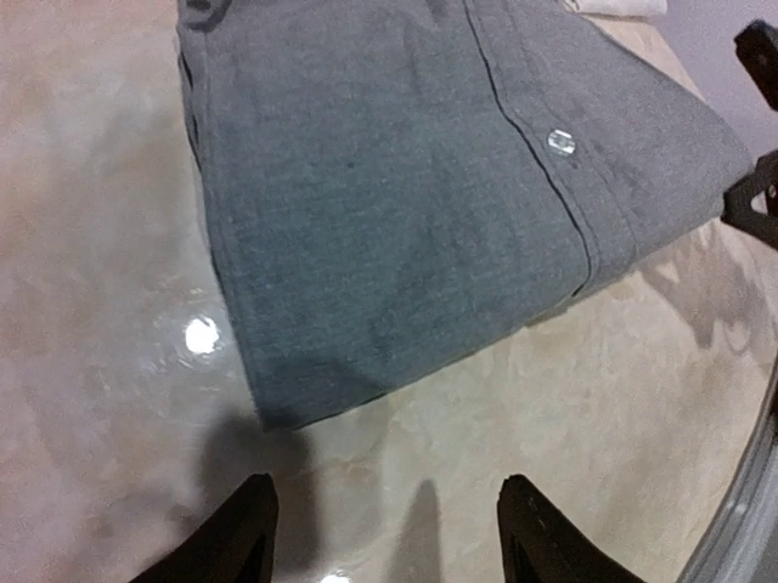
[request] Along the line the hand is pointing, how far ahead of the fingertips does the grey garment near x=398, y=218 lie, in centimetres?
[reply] 8.4 centimetres
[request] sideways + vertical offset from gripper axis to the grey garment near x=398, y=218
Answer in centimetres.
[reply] 0.4 centimetres to the right, 4.6 centimetres up
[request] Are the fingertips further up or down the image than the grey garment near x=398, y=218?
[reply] down
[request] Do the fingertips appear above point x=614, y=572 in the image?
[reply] yes
